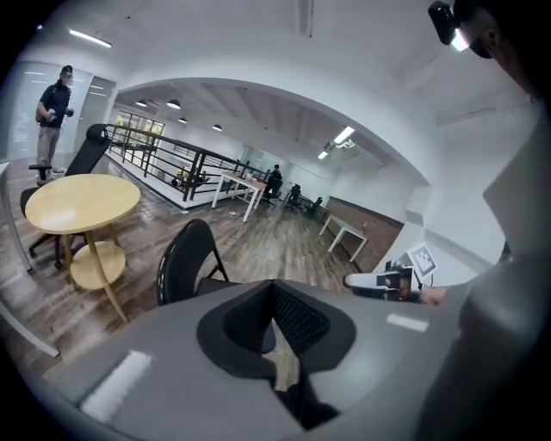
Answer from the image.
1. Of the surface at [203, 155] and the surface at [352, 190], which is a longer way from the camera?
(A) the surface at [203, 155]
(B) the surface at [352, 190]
(B)
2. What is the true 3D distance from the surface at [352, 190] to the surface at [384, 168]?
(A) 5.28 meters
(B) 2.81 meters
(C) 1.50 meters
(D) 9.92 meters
(C)
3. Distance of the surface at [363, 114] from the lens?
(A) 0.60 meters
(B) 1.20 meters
(B)
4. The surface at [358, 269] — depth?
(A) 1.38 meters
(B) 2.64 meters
(B)
